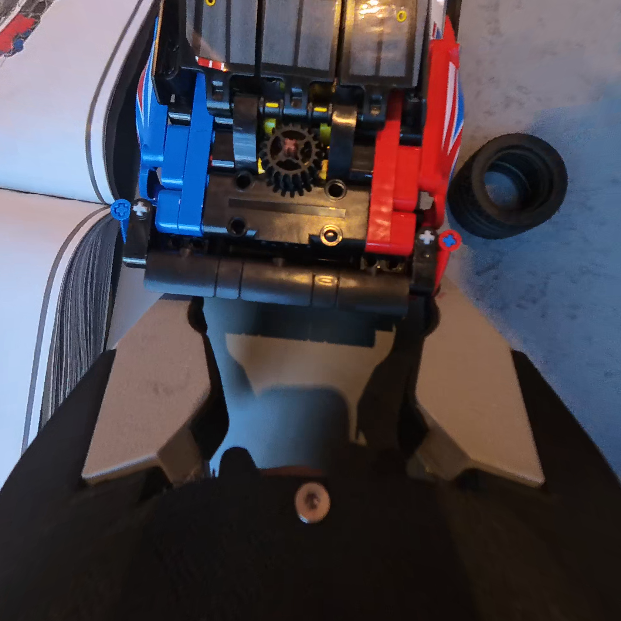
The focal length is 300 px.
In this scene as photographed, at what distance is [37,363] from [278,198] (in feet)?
0.374

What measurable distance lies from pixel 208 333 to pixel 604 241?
0.203 m

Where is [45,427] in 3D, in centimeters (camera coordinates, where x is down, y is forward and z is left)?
(2.5, 6.8, 5.8)

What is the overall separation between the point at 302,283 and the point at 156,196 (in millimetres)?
59

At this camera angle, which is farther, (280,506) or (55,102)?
(55,102)

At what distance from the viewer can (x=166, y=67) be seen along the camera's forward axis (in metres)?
0.091

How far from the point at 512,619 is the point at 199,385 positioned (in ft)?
0.224

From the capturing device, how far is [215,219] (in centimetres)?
9.5

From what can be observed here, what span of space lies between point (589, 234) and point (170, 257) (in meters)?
0.193

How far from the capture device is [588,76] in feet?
0.482

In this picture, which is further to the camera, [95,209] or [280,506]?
[95,209]

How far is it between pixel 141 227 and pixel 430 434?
0.102 meters

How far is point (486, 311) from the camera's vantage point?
14.6 centimetres

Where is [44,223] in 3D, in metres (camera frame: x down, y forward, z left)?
(-0.037, 0.125, 0.112)

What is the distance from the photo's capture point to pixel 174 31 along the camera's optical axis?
0.091 meters

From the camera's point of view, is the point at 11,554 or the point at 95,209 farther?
the point at 95,209

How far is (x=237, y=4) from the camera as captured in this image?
0.081 meters

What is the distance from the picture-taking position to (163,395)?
74 millimetres

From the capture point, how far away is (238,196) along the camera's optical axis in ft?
0.313

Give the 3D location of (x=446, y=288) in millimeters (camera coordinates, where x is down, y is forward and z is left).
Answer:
(-9, 111, -52)

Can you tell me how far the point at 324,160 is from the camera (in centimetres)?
9.6
